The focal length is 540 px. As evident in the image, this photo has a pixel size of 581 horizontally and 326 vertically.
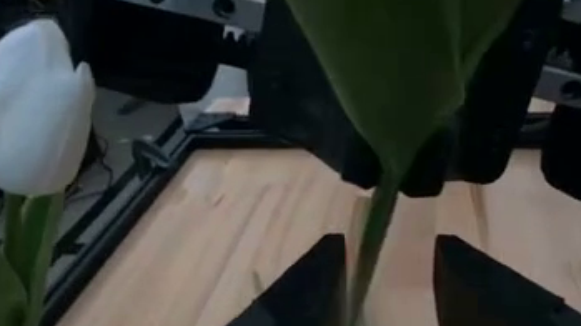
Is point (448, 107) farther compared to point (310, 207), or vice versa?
point (310, 207)

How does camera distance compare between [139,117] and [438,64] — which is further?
[139,117]

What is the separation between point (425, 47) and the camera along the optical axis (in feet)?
0.272

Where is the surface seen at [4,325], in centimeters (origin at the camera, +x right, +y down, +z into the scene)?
(-8.9, 5.1, 17.8)

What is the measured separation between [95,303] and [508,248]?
0.404 meters

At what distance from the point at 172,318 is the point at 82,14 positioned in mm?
385

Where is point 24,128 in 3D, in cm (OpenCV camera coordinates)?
(-7.0, -0.9, 15.0)

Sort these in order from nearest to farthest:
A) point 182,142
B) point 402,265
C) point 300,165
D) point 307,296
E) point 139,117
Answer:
point 307,296 < point 402,265 < point 300,165 < point 182,142 < point 139,117

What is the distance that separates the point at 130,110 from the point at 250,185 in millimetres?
2757

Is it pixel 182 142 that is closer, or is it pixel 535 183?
pixel 535 183

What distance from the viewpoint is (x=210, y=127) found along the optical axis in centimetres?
81.3

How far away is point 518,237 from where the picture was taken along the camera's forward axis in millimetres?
528

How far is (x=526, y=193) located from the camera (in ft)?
1.935

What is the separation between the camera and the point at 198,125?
0.821m

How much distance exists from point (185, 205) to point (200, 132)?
0.556ft

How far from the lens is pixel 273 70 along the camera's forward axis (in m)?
0.148

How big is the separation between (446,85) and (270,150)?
0.674 m

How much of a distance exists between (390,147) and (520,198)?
54.4 centimetres

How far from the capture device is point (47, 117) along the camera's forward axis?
0.494 feet

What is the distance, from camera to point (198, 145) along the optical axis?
0.794 metres

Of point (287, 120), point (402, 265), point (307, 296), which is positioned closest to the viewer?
point (307, 296)

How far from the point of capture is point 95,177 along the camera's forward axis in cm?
260.1

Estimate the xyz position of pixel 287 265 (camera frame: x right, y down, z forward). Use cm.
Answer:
(-0.2, 10.2, 54.1)
